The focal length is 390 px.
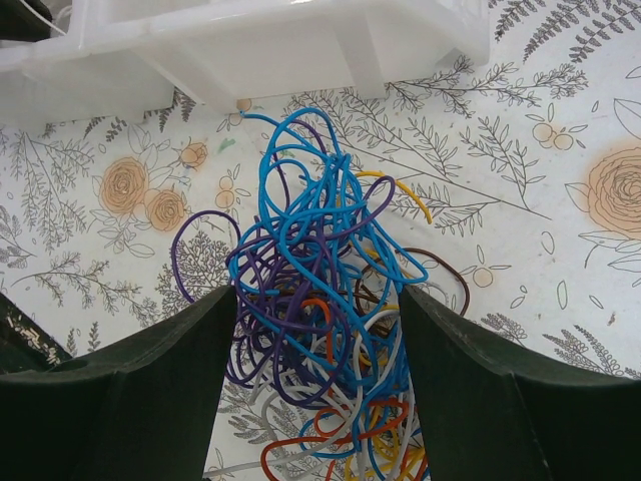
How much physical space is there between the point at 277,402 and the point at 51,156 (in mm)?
243

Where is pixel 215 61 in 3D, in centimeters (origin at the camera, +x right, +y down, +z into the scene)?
(-5.0, -8.7, 18.7)

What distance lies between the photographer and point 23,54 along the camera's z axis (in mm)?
192

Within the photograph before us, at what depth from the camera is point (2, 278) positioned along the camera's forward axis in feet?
0.933

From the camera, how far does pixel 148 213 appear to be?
9.97 inches

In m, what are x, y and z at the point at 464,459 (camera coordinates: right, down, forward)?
(0.031, 0.046, 0.084)

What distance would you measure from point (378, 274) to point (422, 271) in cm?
2.8

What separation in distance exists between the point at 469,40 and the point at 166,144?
189mm

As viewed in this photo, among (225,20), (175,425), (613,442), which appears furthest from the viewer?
(225,20)

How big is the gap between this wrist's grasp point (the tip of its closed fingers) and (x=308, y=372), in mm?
49

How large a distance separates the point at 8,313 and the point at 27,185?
9.5 cm

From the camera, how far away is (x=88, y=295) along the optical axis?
0.849ft

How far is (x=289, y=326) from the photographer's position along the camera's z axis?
156mm

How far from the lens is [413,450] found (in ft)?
0.599

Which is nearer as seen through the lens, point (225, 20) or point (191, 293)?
point (225, 20)

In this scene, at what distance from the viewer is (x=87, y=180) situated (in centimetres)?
27.3

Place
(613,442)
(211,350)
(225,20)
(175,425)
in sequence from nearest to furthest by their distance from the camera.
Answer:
(613,442), (175,425), (211,350), (225,20)

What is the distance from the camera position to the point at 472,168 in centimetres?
19.8

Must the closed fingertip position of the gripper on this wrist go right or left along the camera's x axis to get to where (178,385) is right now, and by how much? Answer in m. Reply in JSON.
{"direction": "left", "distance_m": 0.032}

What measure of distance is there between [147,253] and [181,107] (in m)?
0.098

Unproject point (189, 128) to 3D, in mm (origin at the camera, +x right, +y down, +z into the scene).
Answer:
(-85, -75, 253)

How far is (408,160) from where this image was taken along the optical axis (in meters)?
0.208

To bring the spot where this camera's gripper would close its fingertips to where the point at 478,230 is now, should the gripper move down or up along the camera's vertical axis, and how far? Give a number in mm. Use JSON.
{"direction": "up", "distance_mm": 26}

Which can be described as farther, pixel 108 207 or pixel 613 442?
pixel 108 207

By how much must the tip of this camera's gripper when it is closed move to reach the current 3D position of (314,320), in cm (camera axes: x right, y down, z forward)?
(-0.1, 1.3, 1.7)

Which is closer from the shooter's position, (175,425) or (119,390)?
(119,390)

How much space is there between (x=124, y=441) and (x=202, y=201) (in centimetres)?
19.0
